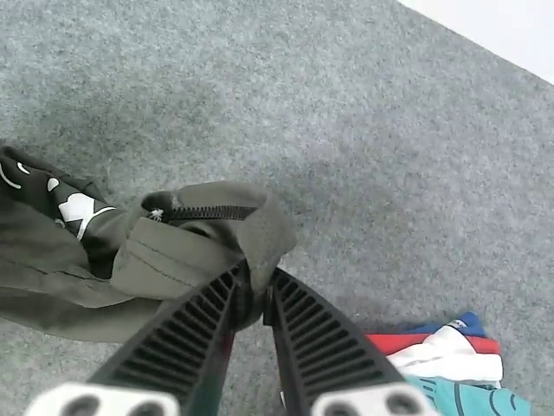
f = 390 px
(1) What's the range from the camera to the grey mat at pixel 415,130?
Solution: Close to 15.2 in.
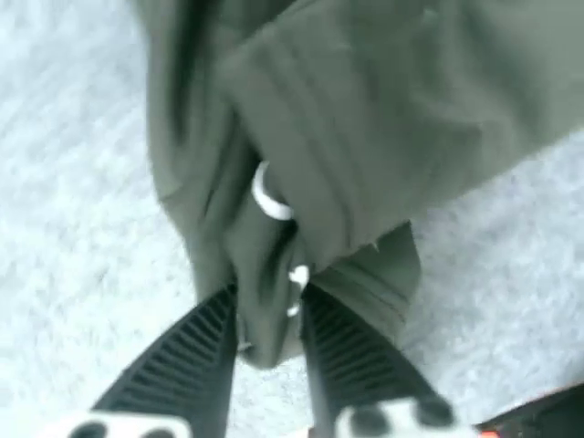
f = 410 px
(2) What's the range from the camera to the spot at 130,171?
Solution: Close to 6.8 in.
